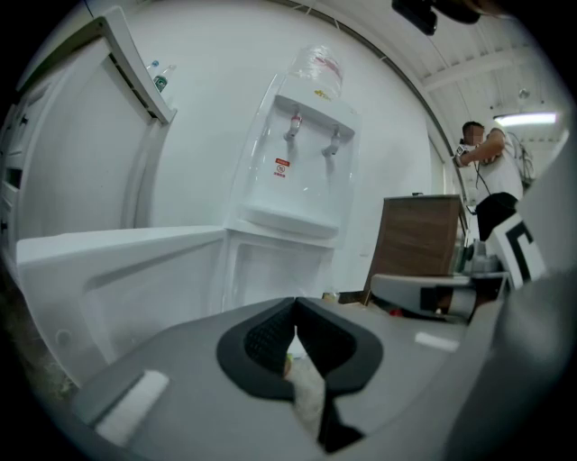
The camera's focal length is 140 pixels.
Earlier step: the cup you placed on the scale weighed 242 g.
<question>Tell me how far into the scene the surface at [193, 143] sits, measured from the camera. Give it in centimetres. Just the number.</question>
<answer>42.2</answer>
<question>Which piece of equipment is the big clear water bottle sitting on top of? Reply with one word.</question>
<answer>Dispenser</answer>
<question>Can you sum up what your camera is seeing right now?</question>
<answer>Gripper jaws are in front of a white water dispenser with its lower door open, in a white-walled room where a person stands at the right.</answer>
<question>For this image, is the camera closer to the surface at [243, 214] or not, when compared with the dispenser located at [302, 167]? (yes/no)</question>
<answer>yes</answer>
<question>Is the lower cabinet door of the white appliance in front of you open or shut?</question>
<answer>The lower cabinet door is open.</answer>
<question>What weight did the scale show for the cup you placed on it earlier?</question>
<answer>242 g</answer>
